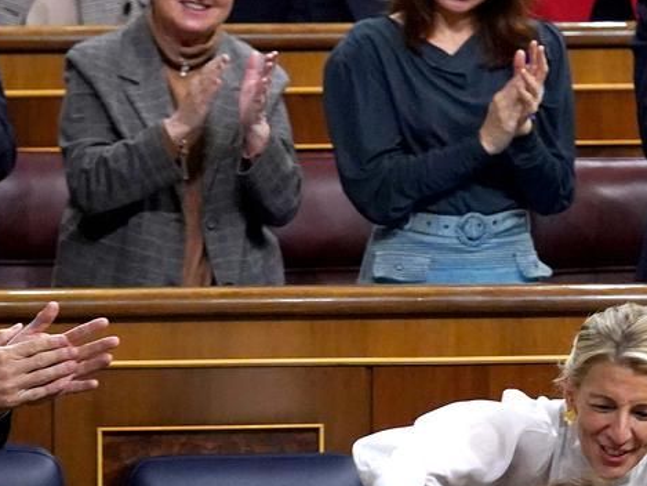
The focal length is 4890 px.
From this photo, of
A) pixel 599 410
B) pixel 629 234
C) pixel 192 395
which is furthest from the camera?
pixel 629 234

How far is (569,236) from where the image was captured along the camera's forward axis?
7.86m

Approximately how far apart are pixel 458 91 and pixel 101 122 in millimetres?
482

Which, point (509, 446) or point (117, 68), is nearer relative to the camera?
point (509, 446)

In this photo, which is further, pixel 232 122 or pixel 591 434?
pixel 232 122

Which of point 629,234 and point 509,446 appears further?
point 629,234

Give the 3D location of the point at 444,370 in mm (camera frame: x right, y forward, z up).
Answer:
(154, 6209, -162)

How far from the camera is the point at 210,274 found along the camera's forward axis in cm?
661

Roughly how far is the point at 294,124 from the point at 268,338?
198cm

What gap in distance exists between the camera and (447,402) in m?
6.20

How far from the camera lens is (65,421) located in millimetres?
6110

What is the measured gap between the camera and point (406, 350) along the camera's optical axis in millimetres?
6198

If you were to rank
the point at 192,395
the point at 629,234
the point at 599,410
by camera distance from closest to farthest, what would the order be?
the point at 599,410, the point at 192,395, the point at 629,234

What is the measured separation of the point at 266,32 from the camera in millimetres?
8011

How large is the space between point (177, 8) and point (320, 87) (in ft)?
4.97

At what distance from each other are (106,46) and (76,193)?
0.26 meters

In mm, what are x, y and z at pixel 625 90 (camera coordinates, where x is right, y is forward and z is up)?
(511, 8260, 258)

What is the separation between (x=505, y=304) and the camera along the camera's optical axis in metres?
6.18

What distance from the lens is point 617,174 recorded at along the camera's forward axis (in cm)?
797

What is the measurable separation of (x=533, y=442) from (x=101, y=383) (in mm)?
1110

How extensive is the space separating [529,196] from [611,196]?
1.43m

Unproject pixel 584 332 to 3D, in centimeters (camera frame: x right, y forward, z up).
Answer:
(26, 495, -9)

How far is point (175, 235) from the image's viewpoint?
654cm
